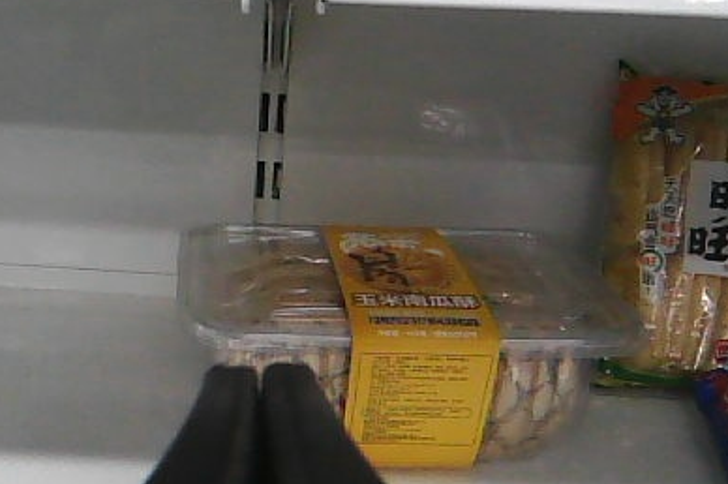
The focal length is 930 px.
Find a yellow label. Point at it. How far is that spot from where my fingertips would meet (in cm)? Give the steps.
Where the fingertips would meet: pixel (260, 433), depth ≈ 12.0 cm
Yellow label: pixel (409, 346), depth ≈ 44.6 cm
Forward = object depth - fingertip depth = 44.6 - 12.0 = 32.6 cm
Right of the fingertips ≈ 7.2 cm
Down from the fingertips ≈ 3.9 cm
Straight-line distance = √(forward² + right² + down²) = √(32.6² + 7.2² + 3.9²) = 33.6 cm
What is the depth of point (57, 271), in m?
0.678
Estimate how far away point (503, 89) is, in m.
0.621
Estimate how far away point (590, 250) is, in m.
0.646
